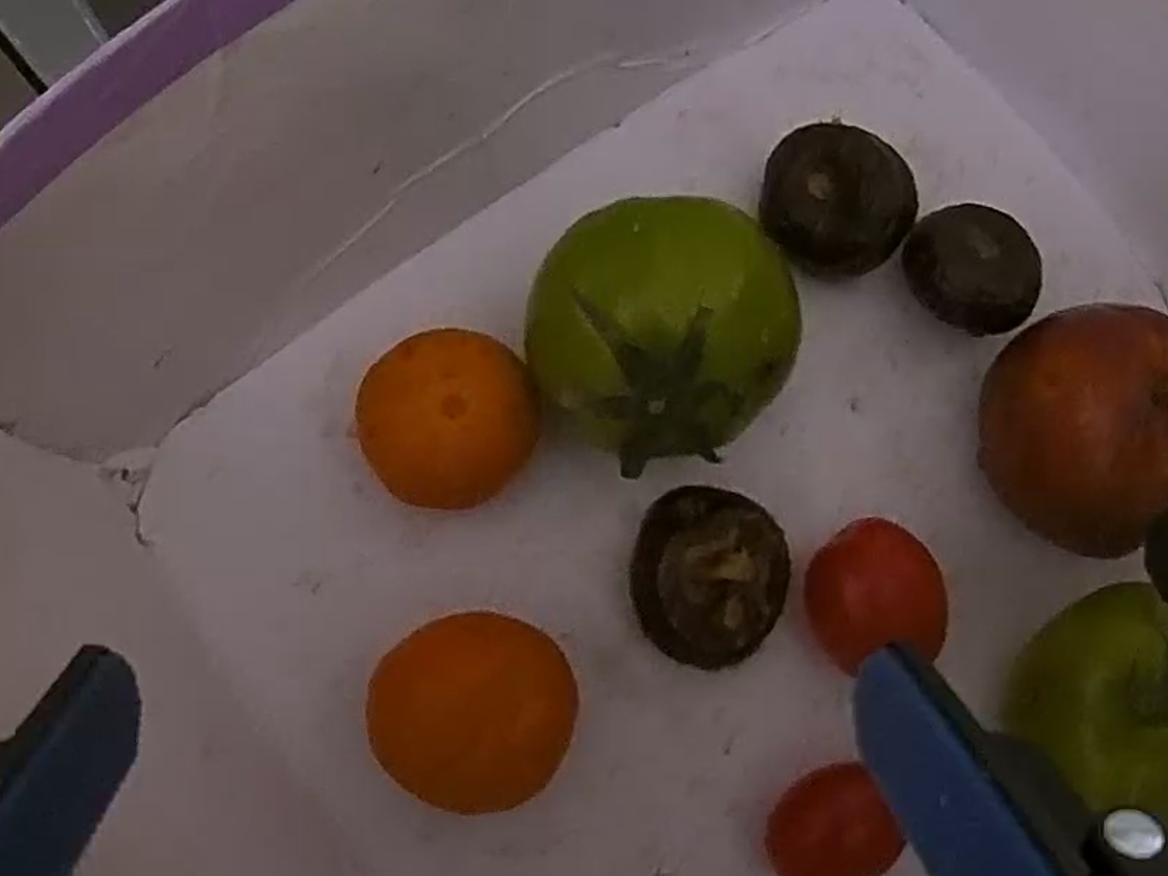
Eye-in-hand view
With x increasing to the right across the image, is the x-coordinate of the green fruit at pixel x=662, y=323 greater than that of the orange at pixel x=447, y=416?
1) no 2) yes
2

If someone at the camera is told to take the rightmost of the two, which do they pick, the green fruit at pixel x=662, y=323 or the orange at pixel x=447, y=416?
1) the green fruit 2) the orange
1

